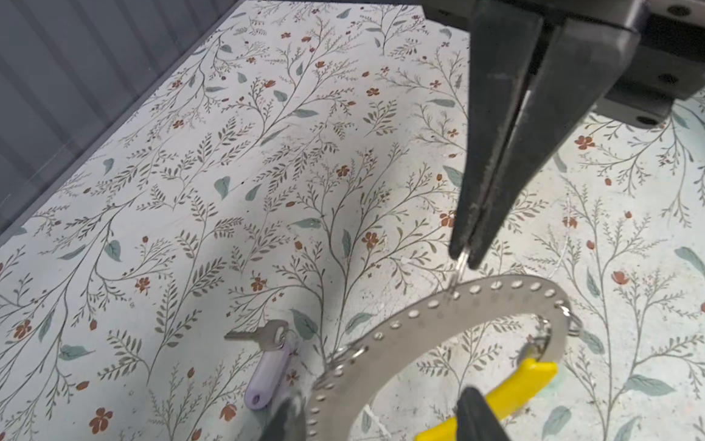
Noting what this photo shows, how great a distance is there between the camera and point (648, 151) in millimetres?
378

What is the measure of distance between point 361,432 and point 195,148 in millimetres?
361

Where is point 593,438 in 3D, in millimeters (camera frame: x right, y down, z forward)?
(154, 128, 265)

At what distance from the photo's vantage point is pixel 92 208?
0.477 metres

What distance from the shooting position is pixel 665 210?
34.0cm

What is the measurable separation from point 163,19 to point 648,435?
74.2 centimetres

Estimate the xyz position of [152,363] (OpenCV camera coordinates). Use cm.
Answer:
(-16.0, 10.6, 35.6)

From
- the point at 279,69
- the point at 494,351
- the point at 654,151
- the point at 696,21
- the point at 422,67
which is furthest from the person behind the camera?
the point at 279,69

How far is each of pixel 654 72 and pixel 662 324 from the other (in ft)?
0.777

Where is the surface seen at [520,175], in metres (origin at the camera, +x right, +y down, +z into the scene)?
(0.052, -0.013, 0.123)

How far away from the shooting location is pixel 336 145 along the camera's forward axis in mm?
463

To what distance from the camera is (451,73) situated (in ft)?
1.641

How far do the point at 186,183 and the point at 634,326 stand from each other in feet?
1.464

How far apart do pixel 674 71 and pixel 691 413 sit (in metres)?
0.239

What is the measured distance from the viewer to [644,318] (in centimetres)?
29.7

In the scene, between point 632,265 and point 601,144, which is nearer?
point 632,265

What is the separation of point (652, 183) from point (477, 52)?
337mm

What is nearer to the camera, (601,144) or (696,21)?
(696,21)

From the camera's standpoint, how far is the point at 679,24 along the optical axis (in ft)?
0.374

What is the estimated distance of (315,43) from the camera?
1.963 ft

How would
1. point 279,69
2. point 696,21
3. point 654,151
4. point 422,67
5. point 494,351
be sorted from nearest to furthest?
point 696,21
point 494,351
point 654,151
point 422,67
point 279,69

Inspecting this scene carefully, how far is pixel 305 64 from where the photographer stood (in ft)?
1.874

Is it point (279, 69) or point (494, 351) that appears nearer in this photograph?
point (494, 351)
